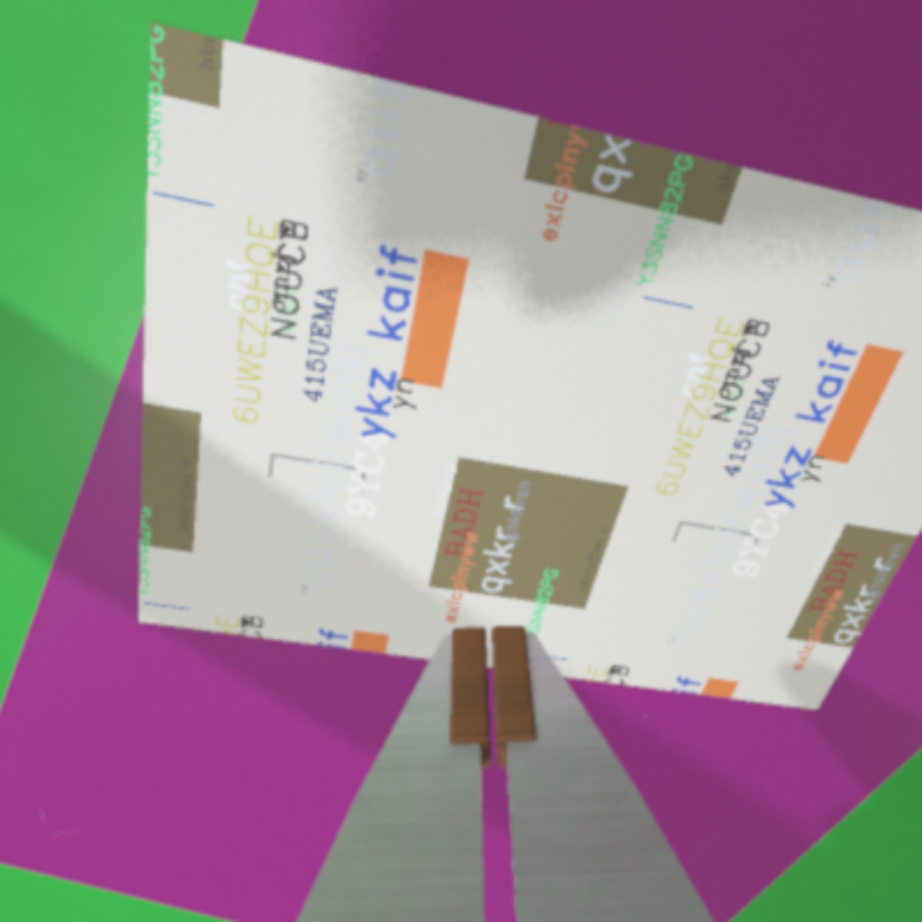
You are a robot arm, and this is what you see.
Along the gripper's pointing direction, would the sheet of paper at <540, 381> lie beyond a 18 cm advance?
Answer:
nope
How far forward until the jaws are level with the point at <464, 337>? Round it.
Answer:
I'd say 12 cm.
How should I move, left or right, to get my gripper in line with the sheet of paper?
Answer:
Easy: right.
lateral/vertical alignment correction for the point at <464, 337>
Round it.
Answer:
About 1 cm to the left and 3 cm up.
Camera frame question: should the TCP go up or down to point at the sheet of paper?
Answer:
Up in the wrist-cam view.
